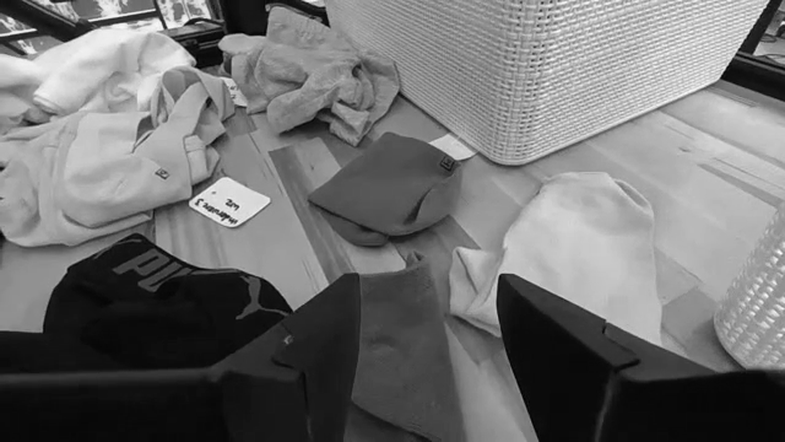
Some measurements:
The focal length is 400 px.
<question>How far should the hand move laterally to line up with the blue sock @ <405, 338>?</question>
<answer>Roughly 0.8 centimetres to the left for the blue sock @ <405, 338>.</answer>
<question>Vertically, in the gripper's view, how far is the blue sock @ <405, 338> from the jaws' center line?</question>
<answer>Go 5.8 centimetres down.</answer>
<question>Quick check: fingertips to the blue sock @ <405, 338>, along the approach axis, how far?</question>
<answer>Something like 5.7 centimetres.</answer>
